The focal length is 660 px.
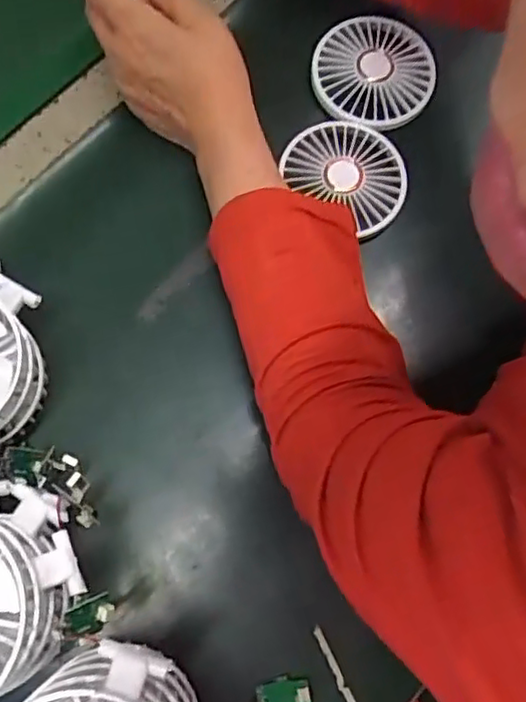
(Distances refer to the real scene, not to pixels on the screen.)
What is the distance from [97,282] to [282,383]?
17.1 cm

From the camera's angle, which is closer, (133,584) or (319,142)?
(133,584)

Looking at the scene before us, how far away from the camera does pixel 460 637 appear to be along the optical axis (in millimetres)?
187

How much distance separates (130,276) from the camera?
469mm

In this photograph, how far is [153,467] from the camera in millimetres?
426

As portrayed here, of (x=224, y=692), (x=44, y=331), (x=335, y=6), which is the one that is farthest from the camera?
(x=335, y=6)

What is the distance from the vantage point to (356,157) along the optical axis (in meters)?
0.458

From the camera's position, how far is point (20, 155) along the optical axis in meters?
0.457

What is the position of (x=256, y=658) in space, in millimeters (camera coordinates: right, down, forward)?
(-4, 181, 383)

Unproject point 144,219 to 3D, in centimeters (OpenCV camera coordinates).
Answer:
(-8.4, -9.3, 46.9)

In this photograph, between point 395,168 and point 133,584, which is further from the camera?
point 395,168

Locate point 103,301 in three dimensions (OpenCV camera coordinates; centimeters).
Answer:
(-11.1, -3.4, 45.6)

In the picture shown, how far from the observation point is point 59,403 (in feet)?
1.399

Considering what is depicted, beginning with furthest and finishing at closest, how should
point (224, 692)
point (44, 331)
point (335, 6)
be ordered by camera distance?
1. point (335, 6)
2. point (44, 331)
3. point (224, 692)

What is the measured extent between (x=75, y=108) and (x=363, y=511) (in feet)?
1.170

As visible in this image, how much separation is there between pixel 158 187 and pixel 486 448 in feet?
1.066

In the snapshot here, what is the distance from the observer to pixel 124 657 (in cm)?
26.9

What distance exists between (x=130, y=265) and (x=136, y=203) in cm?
4.3

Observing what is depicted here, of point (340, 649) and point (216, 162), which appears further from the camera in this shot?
point (216, 162)

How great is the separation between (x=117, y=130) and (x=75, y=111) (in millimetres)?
38

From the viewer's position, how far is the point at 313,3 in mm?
481

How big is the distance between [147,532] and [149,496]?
0.076 ft

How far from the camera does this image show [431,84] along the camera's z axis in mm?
479
